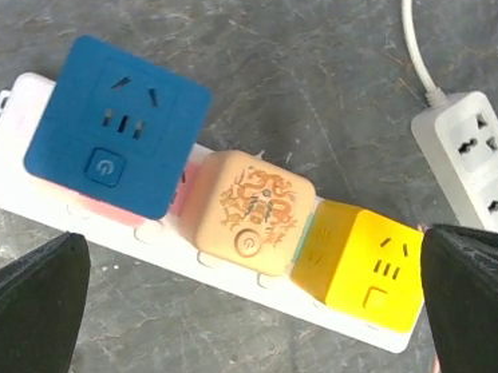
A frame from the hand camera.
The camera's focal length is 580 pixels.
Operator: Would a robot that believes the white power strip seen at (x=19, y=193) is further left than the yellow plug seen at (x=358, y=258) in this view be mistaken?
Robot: no
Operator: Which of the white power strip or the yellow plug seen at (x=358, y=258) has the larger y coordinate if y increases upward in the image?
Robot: the white power strip
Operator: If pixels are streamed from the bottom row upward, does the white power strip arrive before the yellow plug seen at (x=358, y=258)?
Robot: no
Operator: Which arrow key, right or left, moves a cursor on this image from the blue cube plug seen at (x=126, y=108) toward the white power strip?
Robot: left
